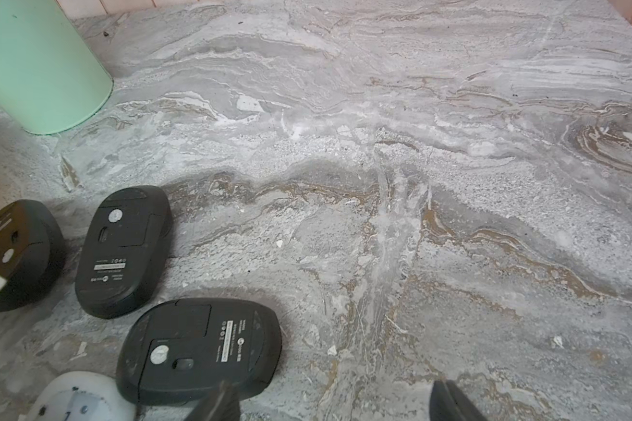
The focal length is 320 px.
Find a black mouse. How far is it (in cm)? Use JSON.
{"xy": [199, 347], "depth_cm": 19.5}
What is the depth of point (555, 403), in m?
0.190
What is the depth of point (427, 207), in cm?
26.3
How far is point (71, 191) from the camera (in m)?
0.307
